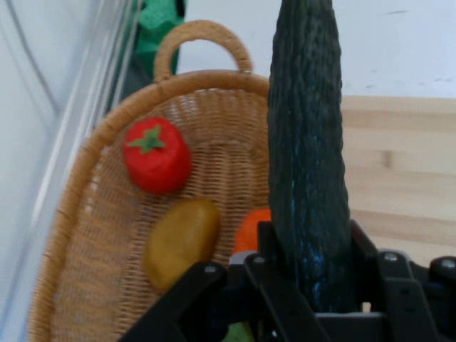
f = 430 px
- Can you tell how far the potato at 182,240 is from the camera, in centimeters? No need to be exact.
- That's 38 cm.
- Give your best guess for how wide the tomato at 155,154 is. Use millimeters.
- About 62 mm.
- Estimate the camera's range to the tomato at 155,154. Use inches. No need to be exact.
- Depth: 16 in.
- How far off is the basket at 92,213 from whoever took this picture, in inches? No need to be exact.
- 17 in from the camera.
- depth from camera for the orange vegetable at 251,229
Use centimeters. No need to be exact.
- About 35 cm from the camera.
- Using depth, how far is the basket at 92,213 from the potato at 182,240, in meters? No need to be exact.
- Just about 0.12 m.
